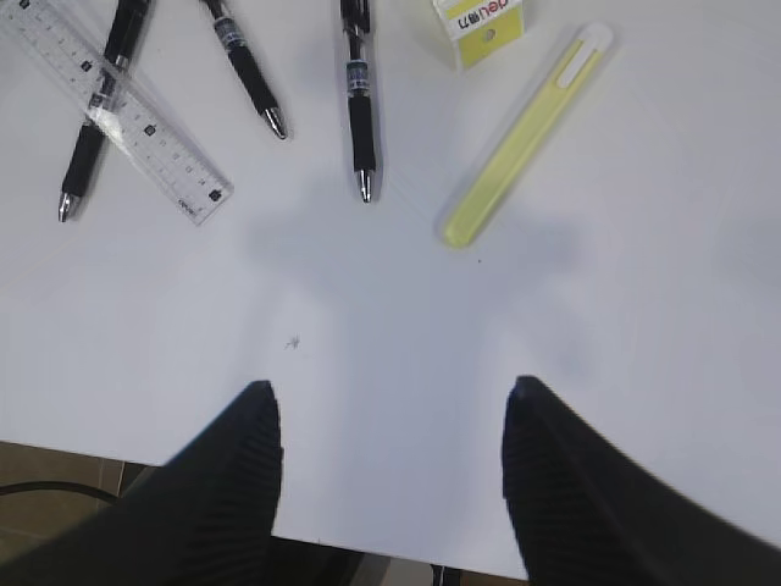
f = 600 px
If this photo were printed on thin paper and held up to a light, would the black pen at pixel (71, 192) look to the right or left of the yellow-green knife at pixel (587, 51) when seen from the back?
Right.
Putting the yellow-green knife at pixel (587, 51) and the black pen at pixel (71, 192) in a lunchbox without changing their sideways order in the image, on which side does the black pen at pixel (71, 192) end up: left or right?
Left.
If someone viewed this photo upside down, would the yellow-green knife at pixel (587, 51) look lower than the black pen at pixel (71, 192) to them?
Yes.
